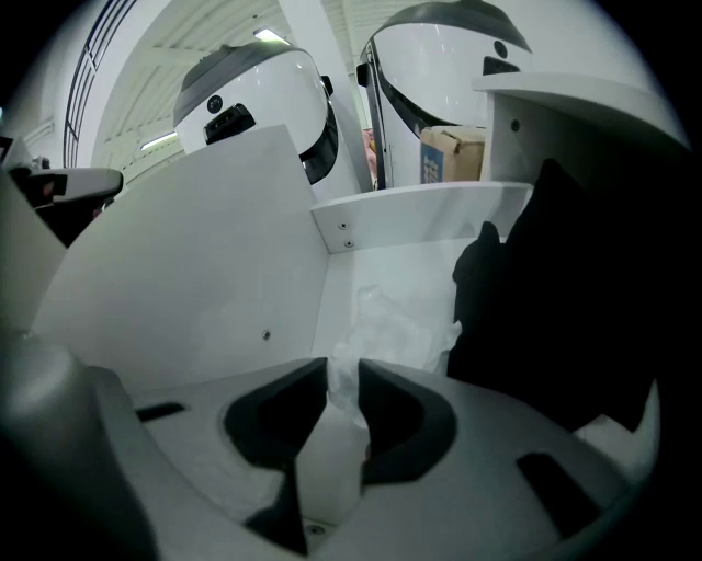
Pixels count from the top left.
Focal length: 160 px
Range to point (346,226)?
[a] 417 millimetres
[b] 216 millimetres

b

So how far away from us is point (235,240) in this picture?
[a] 146 millimetres
[b] 92 millimetres

b

Calculate the distance from point (302,219) to point (222,229).
[a] 30 millimetres
[b] 109 millimetres
[c] 210 millimetres
[d] 57 millimetres

b

Determine the distance from point (235,240) to point (346,226).
[a] 767 millimetres
[b] 150 millimetres
[c] 446 millimetres
[d] 259 millimetres

b

How far is point (222,229) from me, looking through this camera?
[a] 397 millimetres
[b] 235 millimetres
[c] 82 millimetres
[d] 139 millimetres

c

How long would a straight line from point (287,235) to point (216,370) be?
[a] 31 millimetres
[b] 62 millimetres
[c] 124 millimetres

c

